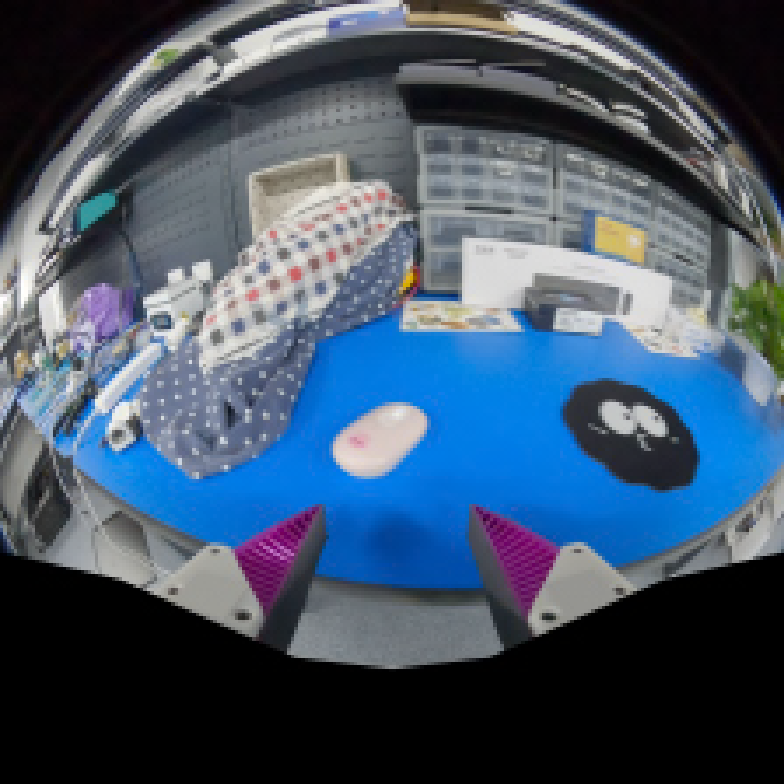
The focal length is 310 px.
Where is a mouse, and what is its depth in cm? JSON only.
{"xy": [372, 446], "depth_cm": 26.0}
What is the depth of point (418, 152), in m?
0.468
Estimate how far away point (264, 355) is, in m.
0.392
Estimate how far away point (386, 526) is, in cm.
22.5
